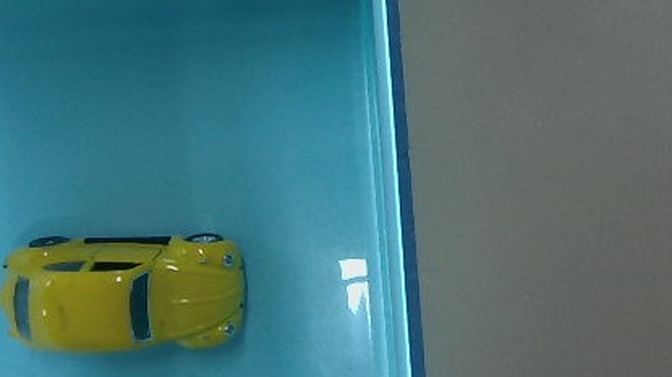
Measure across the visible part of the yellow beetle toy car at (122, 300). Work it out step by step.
Actual span ≈ 5.0 cm
Opposite edges: (120, 241), (124, 350)
Span in pixels = √((124 - 120)² + (350 - 241)²) = 109 px
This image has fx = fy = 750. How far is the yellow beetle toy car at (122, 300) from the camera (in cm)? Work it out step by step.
Depth = focal length × actual span / span in pixels = 750 × 5.0 / 109 = 34.4 cm
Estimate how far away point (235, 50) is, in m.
0.350
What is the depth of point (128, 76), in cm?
34.9
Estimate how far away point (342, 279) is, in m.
0.356
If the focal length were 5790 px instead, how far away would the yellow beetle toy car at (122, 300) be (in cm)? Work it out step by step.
Depth = focal length × actual span / span in pixels = 5790 × 5.0 / 109 = 265.6 cm
